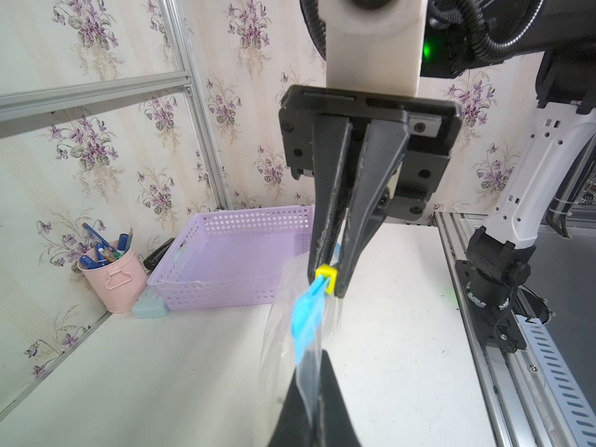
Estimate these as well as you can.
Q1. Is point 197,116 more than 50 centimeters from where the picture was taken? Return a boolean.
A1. true

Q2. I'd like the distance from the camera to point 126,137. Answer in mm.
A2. 631 millimeters

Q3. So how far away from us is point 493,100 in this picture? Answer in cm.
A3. 58.0 centimeters

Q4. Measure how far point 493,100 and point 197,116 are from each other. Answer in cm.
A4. 82.9 centimeters

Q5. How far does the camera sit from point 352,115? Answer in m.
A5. 0.129 meters

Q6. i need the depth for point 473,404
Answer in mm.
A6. 346 millimeters

